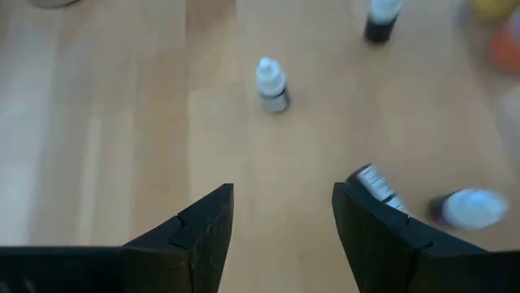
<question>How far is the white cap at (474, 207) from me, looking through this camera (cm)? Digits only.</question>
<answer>12.0</answer>
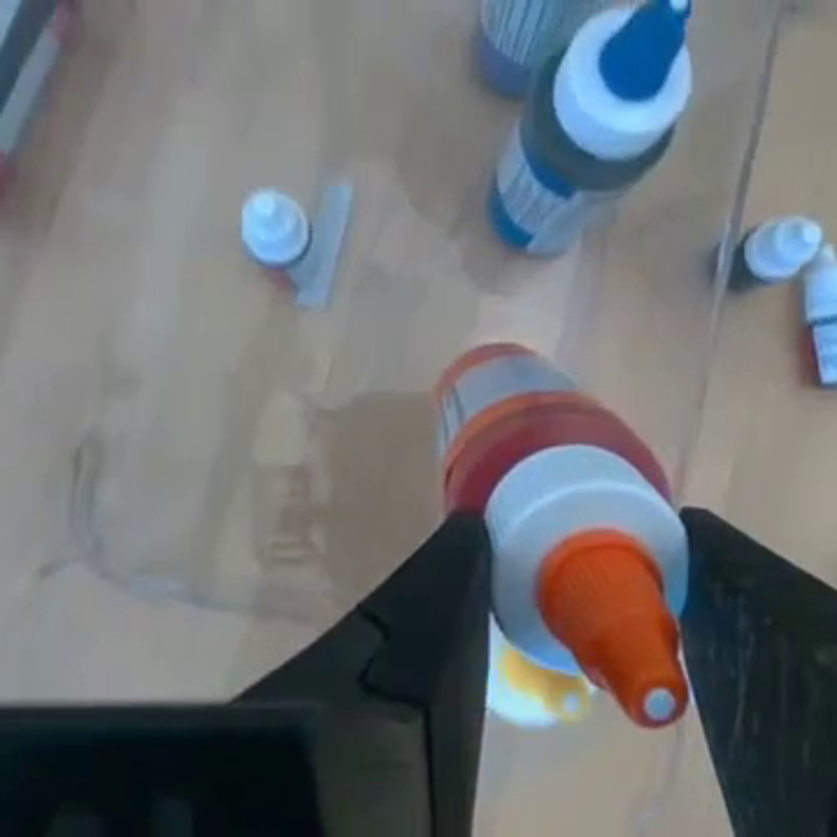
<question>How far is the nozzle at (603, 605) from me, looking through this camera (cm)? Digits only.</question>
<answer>8.3</answer>
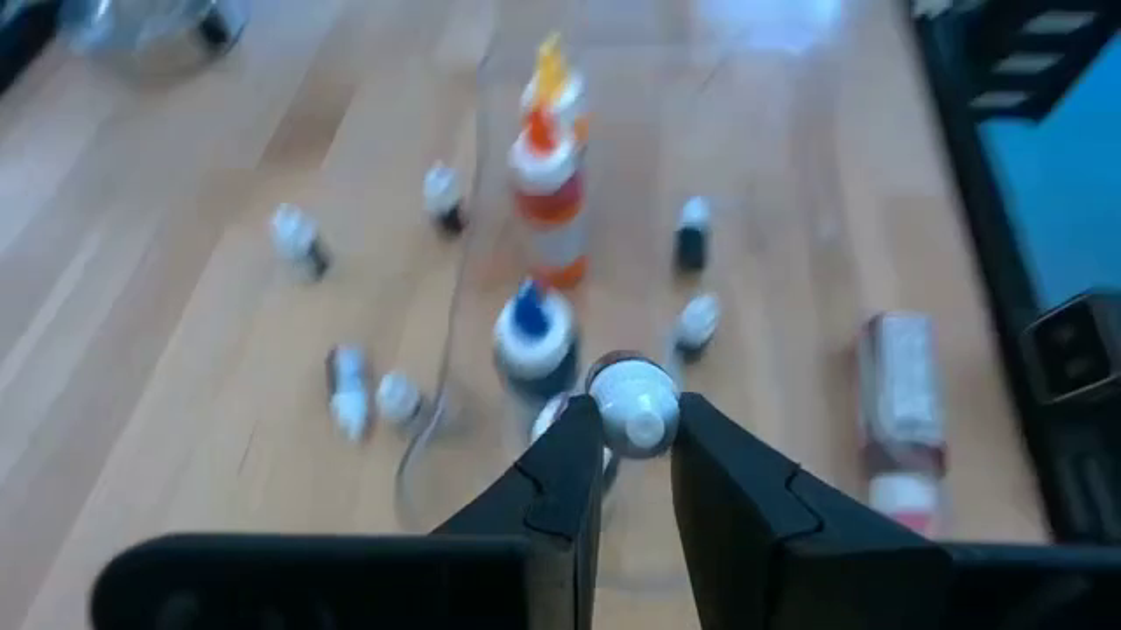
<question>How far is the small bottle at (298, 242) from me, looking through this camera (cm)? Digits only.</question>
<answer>32.7</answer>
